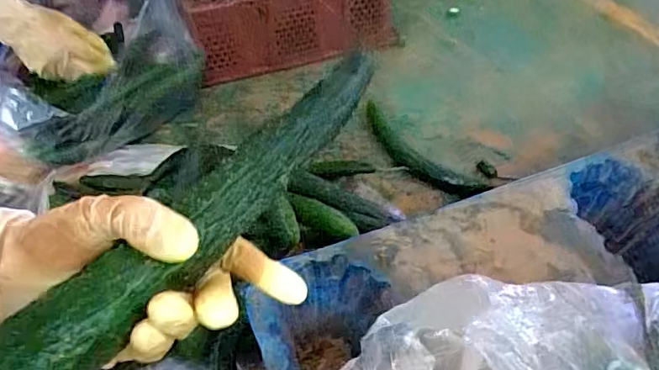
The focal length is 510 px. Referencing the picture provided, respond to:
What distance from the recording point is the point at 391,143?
2.911ft

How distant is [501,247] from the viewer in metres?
0.608

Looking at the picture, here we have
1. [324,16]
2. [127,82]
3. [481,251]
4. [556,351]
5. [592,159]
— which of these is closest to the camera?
[556,351]

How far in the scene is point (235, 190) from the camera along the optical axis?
25.8 centimetres

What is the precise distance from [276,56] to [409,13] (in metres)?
0.409

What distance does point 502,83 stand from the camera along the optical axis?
3.438ft

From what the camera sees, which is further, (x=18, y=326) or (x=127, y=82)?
(x=127, y=82)

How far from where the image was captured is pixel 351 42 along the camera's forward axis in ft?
3.941

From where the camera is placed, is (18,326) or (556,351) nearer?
(18,326)

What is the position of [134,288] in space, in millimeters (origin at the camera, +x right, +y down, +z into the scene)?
(-86, 46, 224)

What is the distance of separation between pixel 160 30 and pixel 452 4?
2.462 ft

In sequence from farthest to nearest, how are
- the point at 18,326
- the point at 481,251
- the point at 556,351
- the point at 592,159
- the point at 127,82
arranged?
the point at 127,82, the point at 592,159, the point at 481,251, the point at 556,351, the point at 18,326

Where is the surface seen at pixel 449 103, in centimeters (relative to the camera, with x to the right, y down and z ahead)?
(23.9, -16.3, 101.2)

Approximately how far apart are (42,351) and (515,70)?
1.062 metres

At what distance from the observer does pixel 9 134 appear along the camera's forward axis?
722 millimetres

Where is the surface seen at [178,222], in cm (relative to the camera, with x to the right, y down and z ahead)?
(-6.8, 1.7, 23.0)

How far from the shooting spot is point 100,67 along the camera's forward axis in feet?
2.336

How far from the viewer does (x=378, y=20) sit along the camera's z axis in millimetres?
1174

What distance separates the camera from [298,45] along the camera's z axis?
1110mm

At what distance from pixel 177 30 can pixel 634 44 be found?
104.4 cm

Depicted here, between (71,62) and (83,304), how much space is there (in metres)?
0.524

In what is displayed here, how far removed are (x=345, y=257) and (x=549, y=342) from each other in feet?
0.853
